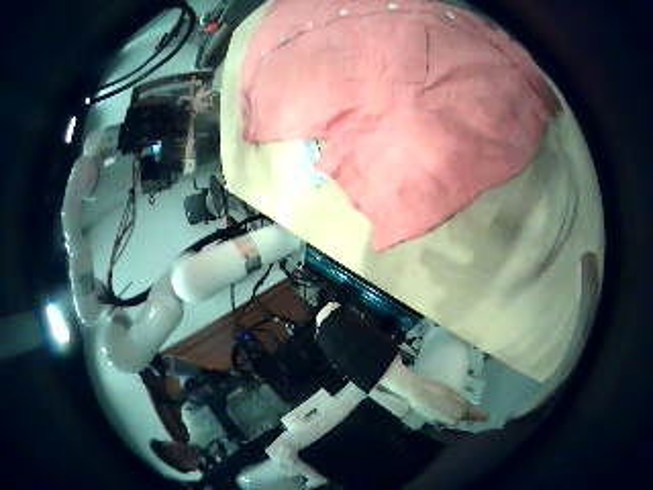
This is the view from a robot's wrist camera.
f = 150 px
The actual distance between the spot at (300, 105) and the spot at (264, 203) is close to 0.26 metres.
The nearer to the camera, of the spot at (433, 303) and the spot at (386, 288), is the spot at (433, 303).
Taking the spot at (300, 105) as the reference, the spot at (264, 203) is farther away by 0.20 metres.
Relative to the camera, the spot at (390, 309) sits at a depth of 0.29 metres.
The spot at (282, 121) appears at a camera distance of 0.24 metres.
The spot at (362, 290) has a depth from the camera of 0.33 metres.
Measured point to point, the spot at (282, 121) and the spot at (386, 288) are 0.35 metres apart.
